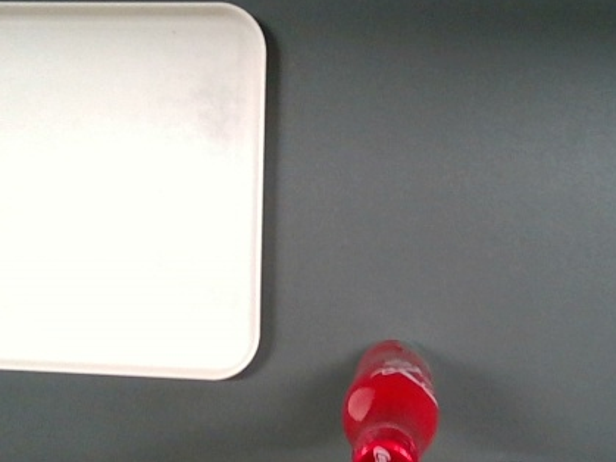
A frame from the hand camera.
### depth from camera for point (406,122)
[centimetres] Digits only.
40.6

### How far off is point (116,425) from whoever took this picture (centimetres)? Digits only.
42.9

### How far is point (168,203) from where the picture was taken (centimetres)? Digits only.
42.9

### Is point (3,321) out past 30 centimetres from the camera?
yes

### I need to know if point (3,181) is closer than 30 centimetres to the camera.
no

